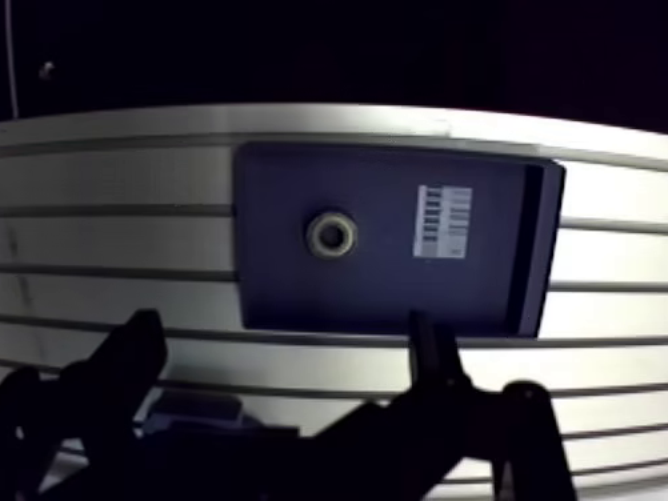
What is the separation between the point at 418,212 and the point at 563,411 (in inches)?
8.85

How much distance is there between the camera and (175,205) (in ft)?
1.173

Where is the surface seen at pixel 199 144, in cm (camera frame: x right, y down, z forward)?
(-9.4, -7.3, 34.1)

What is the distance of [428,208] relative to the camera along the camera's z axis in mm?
338

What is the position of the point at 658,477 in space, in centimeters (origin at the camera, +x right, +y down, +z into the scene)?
(34.0, 24.2, 42.2)

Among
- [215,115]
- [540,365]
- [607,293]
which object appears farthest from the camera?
[540,365]

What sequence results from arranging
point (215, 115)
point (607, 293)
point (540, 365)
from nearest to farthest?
1. point (215, 115)
2. point (607, 293)
3. point (540, 365)

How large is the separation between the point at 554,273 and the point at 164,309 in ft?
0.974

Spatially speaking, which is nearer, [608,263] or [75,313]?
[608,263]

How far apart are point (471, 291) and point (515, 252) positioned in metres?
0.042

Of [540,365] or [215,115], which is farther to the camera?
[540,365]

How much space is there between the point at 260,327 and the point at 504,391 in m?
0.251

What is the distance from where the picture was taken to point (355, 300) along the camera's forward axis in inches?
14.30

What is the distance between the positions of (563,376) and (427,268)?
0.515 feet

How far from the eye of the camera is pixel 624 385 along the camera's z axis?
0.389m

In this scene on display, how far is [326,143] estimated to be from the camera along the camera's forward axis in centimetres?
32.6

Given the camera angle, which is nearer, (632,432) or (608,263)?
(608,263)

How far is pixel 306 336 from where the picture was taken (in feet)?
1.261

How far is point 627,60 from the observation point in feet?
1.690

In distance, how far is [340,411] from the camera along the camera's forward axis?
40.6cm

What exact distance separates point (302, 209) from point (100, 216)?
157 mm

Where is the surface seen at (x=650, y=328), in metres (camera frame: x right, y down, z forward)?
(0.263, 0.065, 0.365)

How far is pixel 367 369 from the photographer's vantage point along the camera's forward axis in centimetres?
38.7
